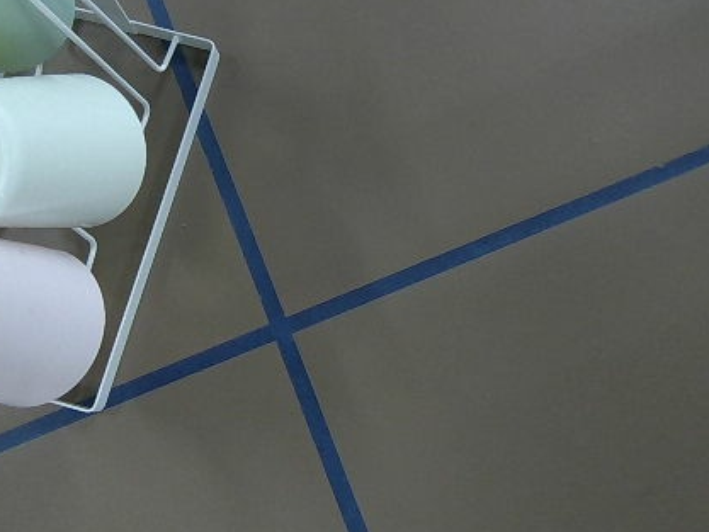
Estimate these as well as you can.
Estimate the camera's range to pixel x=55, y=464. Its depth is about 0.440 meters.
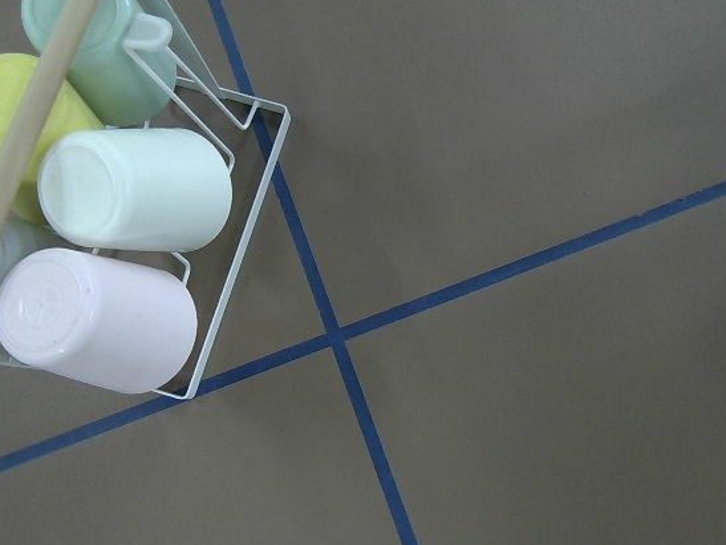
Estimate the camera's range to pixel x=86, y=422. Its depth is about 0.443 meters.
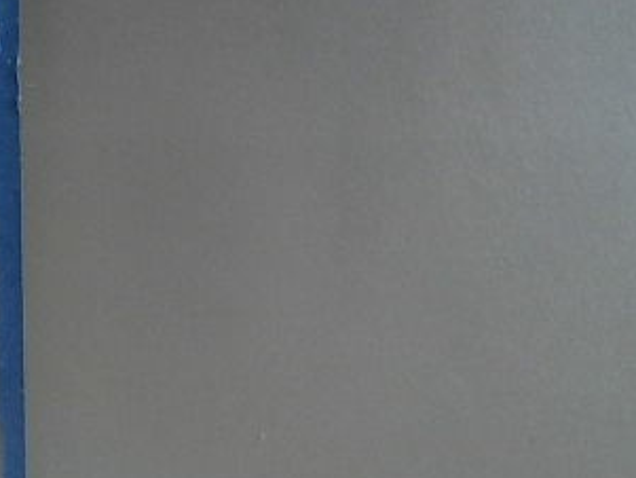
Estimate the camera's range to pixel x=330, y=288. Its depth is about 0.351 meters.
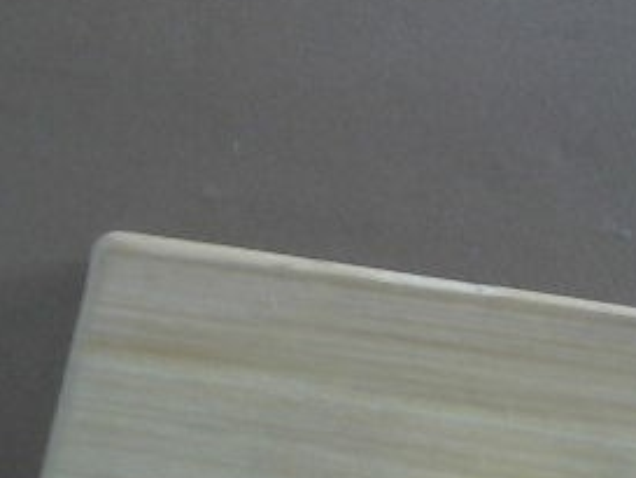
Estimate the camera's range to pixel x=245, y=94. Its depth is about 0.205 meters.
